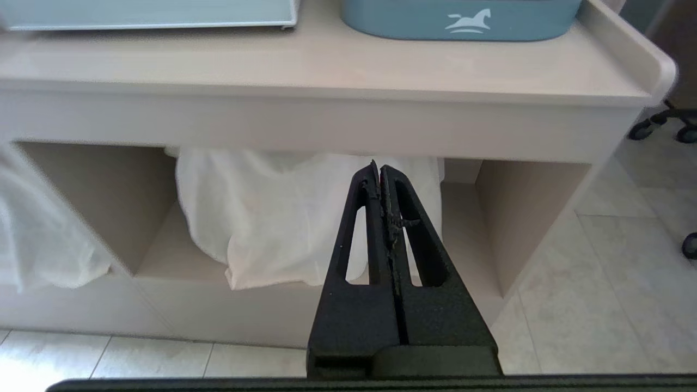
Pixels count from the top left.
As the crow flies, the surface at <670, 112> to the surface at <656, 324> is forty-one inches.
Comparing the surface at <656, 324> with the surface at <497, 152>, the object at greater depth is the surface at <656, 324>.
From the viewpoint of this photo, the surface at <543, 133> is seventeen inches away.
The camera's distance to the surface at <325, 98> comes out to sixteen inches.
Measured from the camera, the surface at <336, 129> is seventeen inches away.
